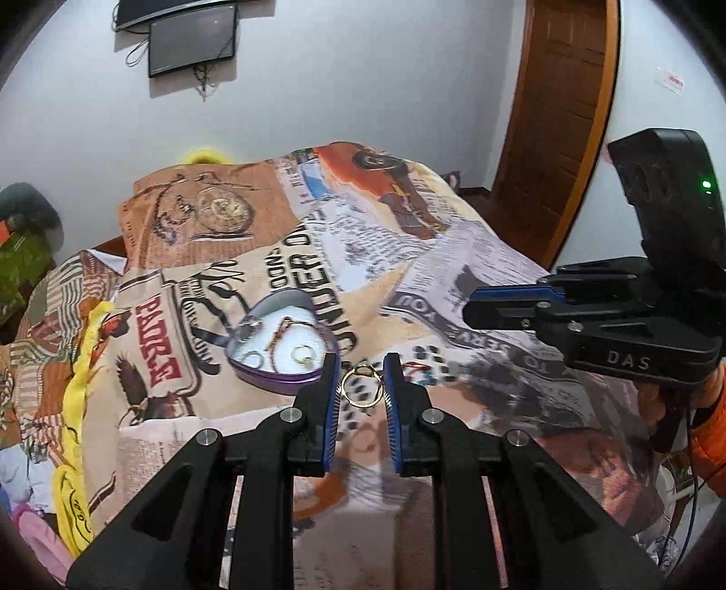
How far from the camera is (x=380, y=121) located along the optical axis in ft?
4.512

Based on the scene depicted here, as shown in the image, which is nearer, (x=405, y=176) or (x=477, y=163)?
(x=405, y=176)

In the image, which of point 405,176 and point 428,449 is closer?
point 428,449

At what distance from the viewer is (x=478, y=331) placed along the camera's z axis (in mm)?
252

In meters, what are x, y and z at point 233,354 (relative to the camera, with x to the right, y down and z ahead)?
(-0.115, 0.054, 0.222)

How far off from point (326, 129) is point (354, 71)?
1.186 ft

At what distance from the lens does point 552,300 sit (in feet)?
0.397

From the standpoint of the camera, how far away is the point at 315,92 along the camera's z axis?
1.111 meters

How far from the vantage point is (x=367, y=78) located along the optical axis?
3.799 ft

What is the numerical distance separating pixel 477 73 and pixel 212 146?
1727mm

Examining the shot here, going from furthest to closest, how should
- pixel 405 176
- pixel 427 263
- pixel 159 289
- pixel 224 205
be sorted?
pixel 405 176 → pixel 224 205 → pixel 159 289 → pixel 427 263

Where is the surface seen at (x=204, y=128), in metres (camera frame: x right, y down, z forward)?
(-0.738, -0.761, 0.975)

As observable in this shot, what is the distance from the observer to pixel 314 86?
1083 mm

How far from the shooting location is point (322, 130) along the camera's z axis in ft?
4.179

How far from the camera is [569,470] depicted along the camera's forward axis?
0.117m

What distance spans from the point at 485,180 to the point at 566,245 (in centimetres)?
123.5

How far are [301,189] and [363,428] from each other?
61.6 cm

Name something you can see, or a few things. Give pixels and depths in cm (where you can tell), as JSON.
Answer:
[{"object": "purple heart-shaped tin", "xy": [272, 380], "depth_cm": 21.2}, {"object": "newspaper-print bedspread", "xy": [454, 254], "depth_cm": 36.5}, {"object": "wooden door", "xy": [558, 136], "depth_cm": 130.4}, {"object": "gold ring", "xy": [361, 386]}]
